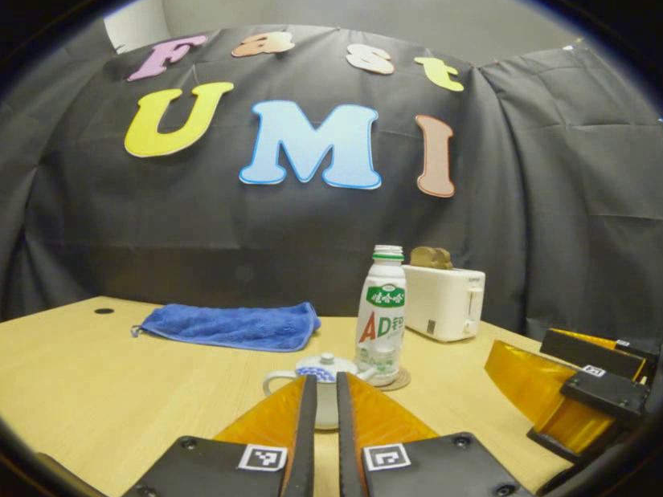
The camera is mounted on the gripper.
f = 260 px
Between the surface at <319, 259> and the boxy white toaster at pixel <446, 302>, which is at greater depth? the surface at <319, 259>
